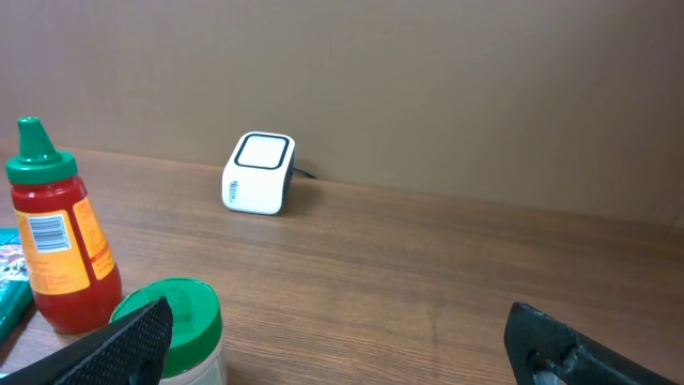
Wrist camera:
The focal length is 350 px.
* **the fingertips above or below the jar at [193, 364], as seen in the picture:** above
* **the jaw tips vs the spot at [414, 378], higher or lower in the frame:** higher
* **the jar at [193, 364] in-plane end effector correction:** left: 8.6 cm / down: 10.6 cm
